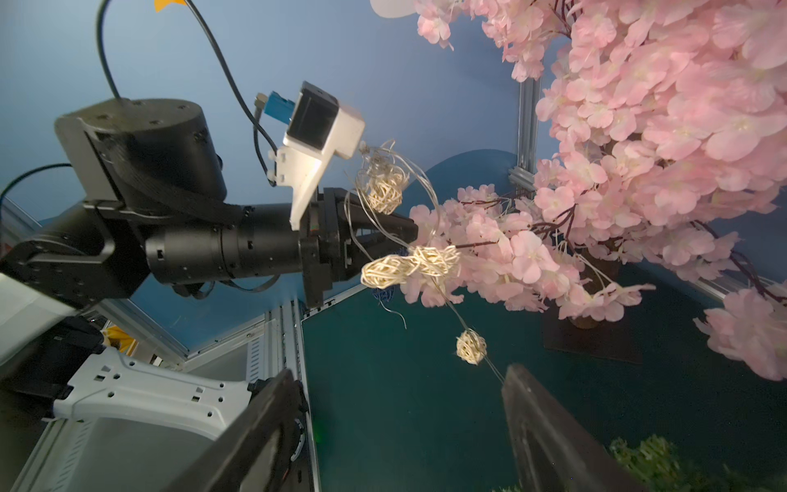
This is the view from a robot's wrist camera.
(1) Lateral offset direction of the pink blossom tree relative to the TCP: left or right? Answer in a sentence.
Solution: With respect to the fingers, the pink blossom tree is located on the right.
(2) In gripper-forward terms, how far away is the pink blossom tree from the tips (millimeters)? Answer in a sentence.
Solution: The pink blossom tree lies ahead of the gripper tips, along the gripper axis, by 197 mm.
